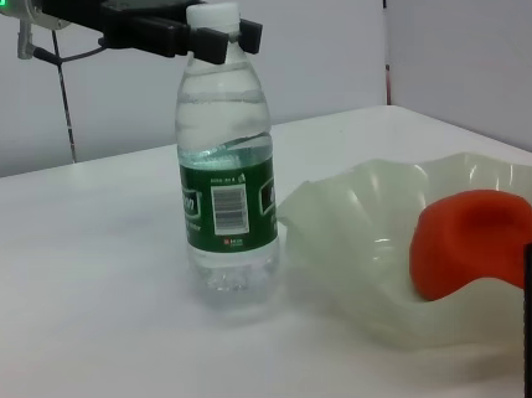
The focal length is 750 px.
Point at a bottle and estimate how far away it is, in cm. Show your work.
Position in the image: (223, 122)
Edge pixels: (179, 157), (272, 150)
Apparent size = √((272 − 179)² + (157 − 150)²) = 93 px
Real size ≈ 5.9 cm
Distance = focal length × real size / apparent size = 750 × 5.9 / 93 = 47.6 cm
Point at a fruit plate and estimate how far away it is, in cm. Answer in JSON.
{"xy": [350, 221], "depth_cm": 54.9}
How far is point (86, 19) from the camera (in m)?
0.47
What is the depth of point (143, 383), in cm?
43.2
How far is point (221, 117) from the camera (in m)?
0.46
